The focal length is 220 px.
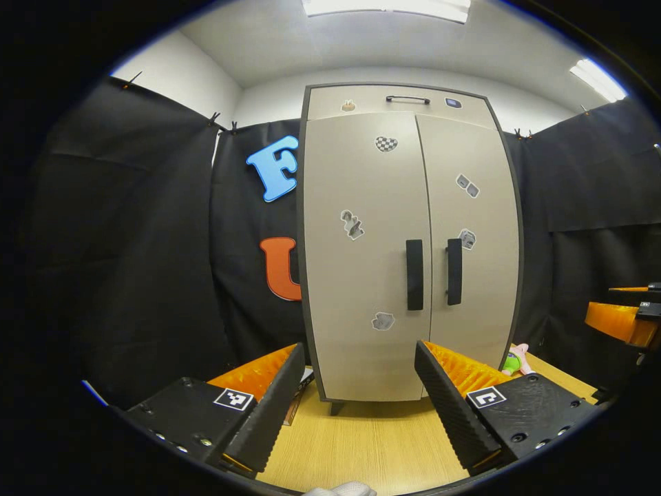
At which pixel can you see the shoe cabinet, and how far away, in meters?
(407, 248), 0.411 meters

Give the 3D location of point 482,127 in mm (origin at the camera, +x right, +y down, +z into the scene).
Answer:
(375, -366, 386)

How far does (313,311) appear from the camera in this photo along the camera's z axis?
0.466m

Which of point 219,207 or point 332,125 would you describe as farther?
point 219,207

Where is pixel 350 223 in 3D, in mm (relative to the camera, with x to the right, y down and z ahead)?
(40, -56, 437)

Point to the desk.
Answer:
(366, 441)

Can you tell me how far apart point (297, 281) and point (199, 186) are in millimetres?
756

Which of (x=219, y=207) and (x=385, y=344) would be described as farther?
(x=219, y=207)

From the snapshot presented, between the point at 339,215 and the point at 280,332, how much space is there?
34.53 inches

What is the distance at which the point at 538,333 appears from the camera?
30.94 inches

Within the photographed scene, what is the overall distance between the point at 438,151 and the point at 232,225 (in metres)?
1.007

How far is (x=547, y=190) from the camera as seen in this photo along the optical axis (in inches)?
30.49

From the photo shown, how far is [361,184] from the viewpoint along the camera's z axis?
432mm

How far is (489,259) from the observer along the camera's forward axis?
39.3cm

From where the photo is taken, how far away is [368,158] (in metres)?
0.430

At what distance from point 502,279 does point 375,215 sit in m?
0.342

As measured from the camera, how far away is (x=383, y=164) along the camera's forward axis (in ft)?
1.391

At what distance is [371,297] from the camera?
1.435 ft

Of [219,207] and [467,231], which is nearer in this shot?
[467,231]
